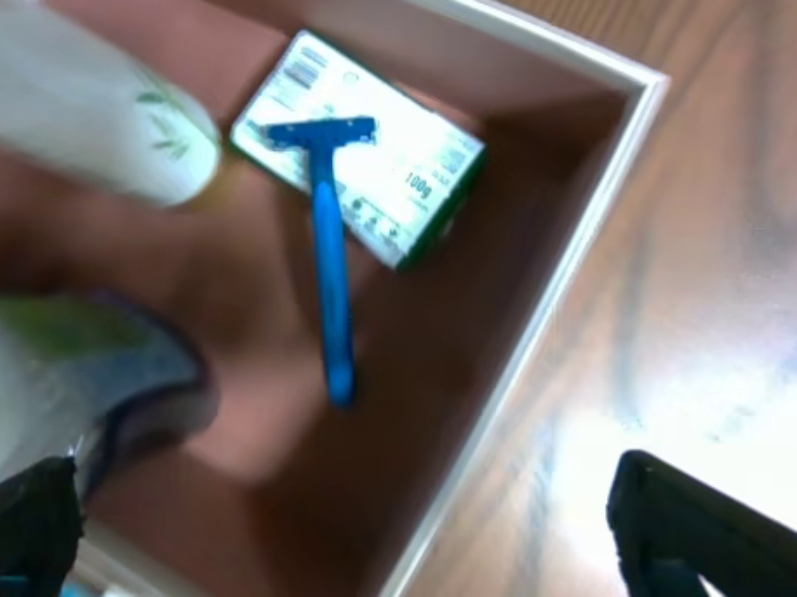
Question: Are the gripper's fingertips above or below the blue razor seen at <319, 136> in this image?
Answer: below

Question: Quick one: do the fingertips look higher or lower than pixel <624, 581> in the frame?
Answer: higher

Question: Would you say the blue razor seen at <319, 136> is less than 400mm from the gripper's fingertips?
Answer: yes

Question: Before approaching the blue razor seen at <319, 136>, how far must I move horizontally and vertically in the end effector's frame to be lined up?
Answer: 4mm left; 28mm up

